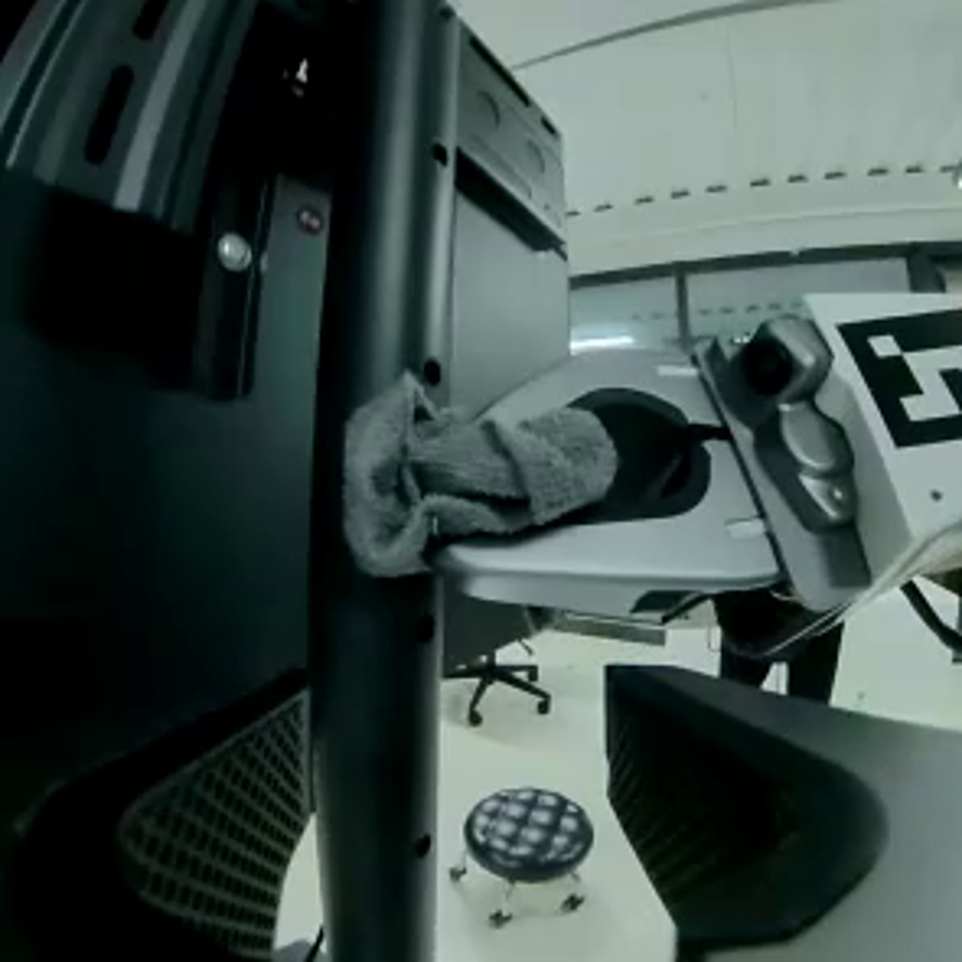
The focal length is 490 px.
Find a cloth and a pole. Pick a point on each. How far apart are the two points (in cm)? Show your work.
Cloth: at (467, 477), depth ≈ 12.1 cm
Pole: at (383, 787), depth ≈ 15.1 cm
Difference in the image plane ≈ 11.8 cm
Depth difference = 15.1 − 12.1 = 3.0 cm
Total distance = √(difference in the image plane² + depth difference²) = √(11.8² + 3.0²) = 12.2 cm
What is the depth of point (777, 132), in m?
2.13
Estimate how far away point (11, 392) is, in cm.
14.0
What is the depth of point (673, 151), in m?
2.44
